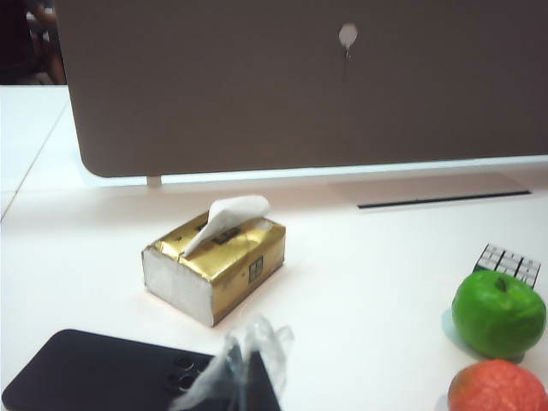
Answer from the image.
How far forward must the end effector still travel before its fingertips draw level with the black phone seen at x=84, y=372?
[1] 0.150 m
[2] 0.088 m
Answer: 1
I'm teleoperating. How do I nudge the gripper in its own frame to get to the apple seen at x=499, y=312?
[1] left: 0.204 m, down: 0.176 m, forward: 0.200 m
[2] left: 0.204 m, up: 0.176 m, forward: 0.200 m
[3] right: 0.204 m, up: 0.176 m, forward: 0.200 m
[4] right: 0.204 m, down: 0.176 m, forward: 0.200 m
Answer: 4
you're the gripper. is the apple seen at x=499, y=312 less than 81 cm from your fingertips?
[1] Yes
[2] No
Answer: 1
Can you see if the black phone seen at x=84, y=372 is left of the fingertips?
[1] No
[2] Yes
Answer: 2
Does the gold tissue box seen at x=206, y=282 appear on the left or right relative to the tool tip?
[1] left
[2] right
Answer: 1
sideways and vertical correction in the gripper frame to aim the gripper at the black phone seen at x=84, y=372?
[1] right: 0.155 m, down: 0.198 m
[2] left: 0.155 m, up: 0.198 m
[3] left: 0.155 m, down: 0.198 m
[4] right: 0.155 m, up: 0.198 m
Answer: 3
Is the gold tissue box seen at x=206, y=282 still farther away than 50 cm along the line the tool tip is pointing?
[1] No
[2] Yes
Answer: 1
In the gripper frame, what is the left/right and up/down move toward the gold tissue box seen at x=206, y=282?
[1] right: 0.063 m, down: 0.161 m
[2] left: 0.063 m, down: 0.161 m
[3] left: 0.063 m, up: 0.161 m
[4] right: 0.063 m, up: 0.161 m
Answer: 2
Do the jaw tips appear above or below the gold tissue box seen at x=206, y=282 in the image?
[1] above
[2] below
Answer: 2
